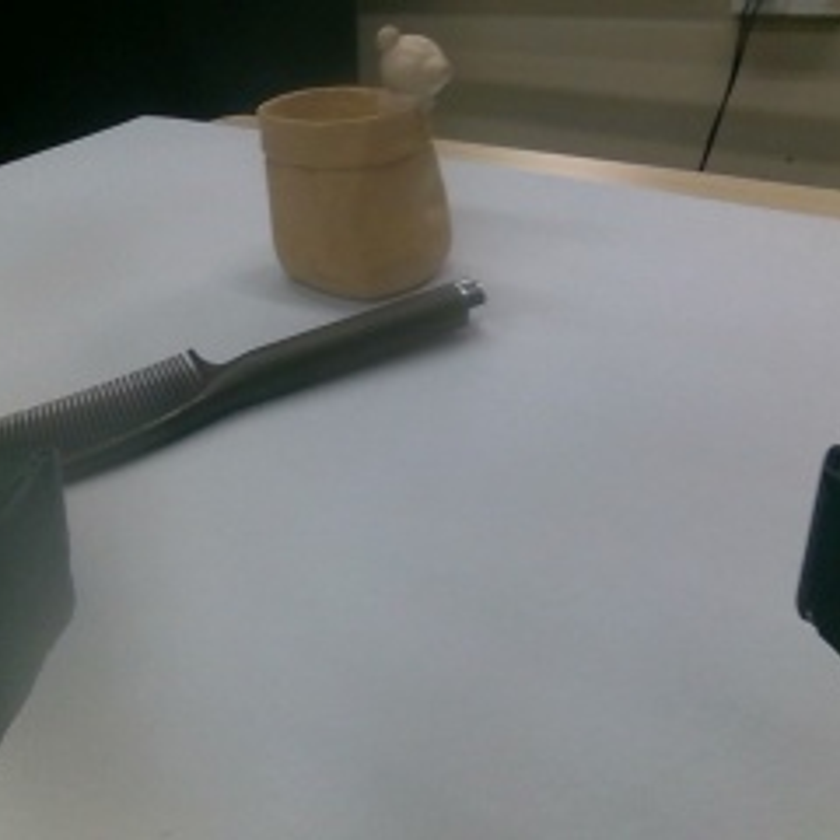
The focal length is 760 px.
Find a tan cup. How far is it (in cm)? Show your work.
Pixel: (362, 218)
Edges: (272, 201), (439, 182)
Span in the image = √((439 - 272)² + (201 - 182)²) = 168 px
Actual span ≈ 7.4 cm
Distance from the camera = focal length · actual span / span in the image = 760 · 7.4 / 168 = 33.5 cm
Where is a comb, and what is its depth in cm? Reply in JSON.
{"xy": [120, 418], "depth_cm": 27.4}
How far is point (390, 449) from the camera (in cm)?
25.5
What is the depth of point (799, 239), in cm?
35.7
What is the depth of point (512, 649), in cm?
18.7
